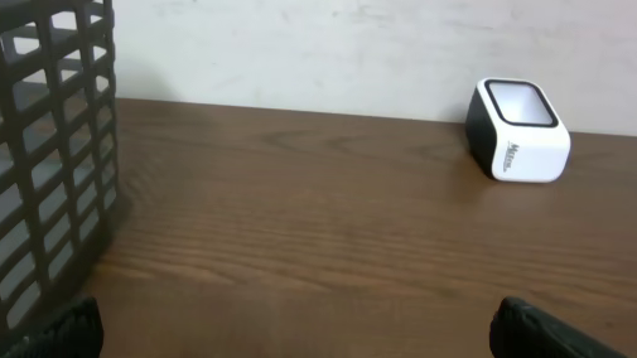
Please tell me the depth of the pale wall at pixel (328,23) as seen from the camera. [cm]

54.6 centimetres

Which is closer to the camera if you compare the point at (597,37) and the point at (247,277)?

the point at (247,277)

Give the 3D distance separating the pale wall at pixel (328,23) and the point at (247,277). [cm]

36.8 centimetres

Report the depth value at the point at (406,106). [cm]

61.4 centimetres

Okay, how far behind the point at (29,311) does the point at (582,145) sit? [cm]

37.8 centimetres

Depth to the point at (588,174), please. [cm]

53.1 centimetres

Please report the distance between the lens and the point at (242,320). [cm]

29.3 centimetres

